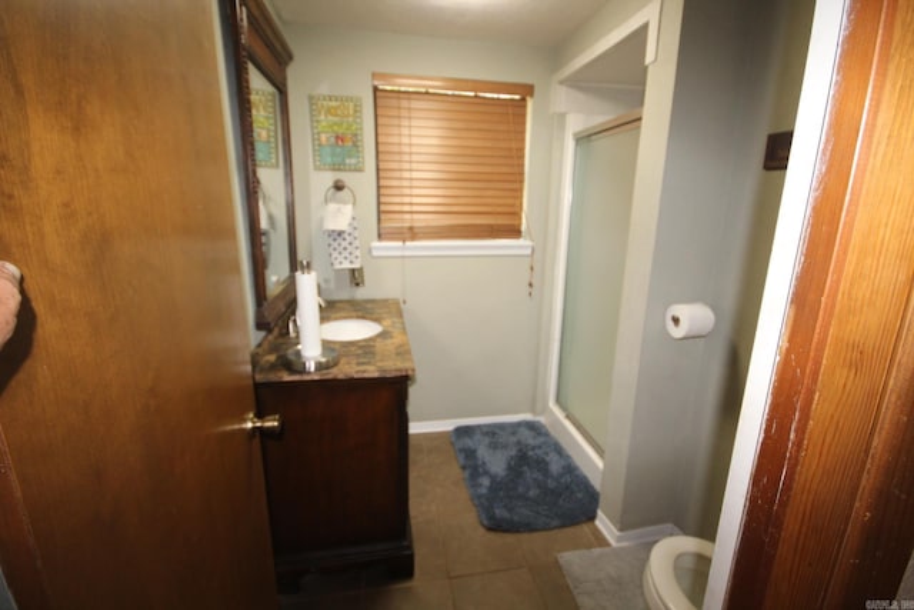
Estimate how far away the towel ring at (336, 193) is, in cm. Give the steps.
Edges: (324, 196), (356, 196)
Real size: about 17.4 cm
Apparent size = 356 - 324 = 32 px
Focal length: about 400 px
Depth = focal length * real size / apparent size = 400 * 17.4 / 32 = 217.5 cm
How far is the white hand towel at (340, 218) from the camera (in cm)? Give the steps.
Edges: (322, 216), (353, 216)
Real size: about 16.0 cm
Apparent size = 353 - 322 = 31 px
Depth = focal length * real size / apparent size = 400 * 16.0 / 31 = 206.5 cm
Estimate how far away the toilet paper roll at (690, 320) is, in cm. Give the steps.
Edges: (664, 320), (715, 320)
Real size: about 18.5 cm
Apparent size = 715 - 664 = 51 px
Depth = focal length * real size / apparent size = 400 * 18.5 / 51 = 145.1 cm
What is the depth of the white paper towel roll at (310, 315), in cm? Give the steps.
Edges: (306, 271), (310, 359)
Real size: about 29.7 cm
Apparent size = sqrt((310 - 306)^2 + (359 - 271)^2) = 88 px
Depth = focal length * real size / apparent size = 400 * 29.7 / 88 = 135.0 cm
